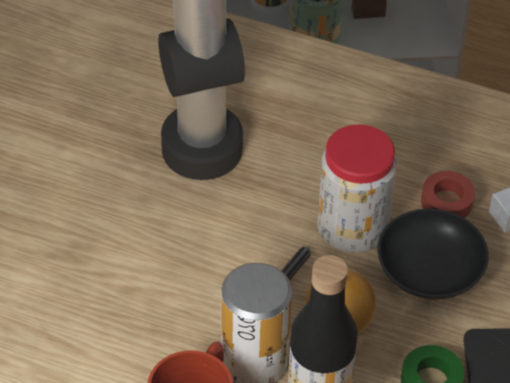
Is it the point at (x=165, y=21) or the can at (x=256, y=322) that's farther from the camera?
point at (x=165, y=21)

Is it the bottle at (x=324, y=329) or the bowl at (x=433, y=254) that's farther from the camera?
bowl

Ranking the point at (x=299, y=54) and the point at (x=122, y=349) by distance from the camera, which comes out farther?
point at (x=299, y=54)

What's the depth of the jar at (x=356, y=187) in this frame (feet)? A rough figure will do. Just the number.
5

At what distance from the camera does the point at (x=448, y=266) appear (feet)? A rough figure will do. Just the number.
6

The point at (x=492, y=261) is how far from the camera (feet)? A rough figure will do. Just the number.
6

